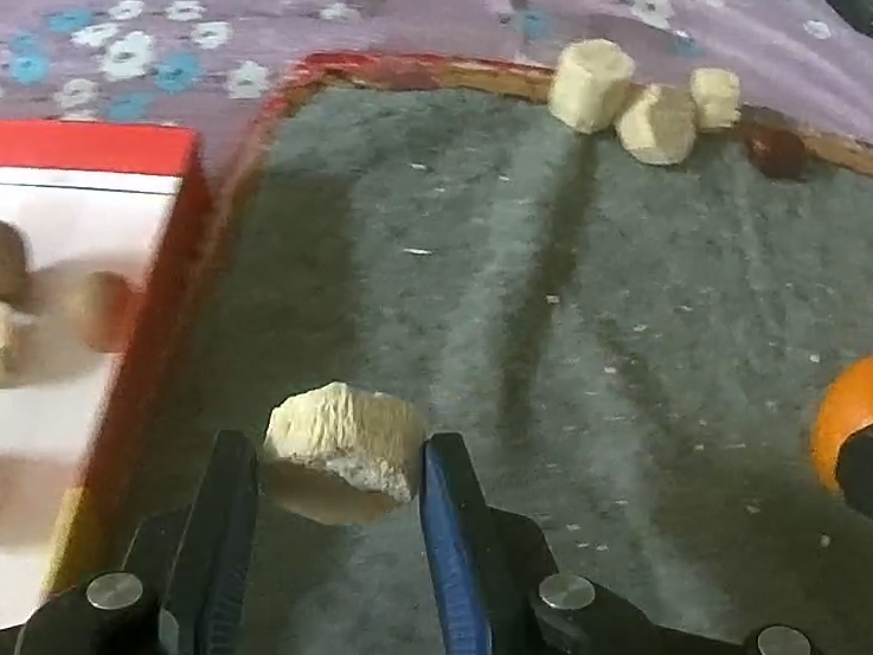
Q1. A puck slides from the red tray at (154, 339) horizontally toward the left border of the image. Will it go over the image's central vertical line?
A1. No.

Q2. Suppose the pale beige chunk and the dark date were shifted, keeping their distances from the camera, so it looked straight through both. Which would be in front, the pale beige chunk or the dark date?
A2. The pale beige chunk.

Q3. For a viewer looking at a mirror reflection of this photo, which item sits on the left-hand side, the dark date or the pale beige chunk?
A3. The dark date.

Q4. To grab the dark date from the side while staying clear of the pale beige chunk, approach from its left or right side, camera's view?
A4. Right.

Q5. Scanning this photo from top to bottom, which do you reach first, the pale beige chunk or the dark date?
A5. The dark date.

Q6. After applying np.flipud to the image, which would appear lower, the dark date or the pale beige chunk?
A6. The dark date.

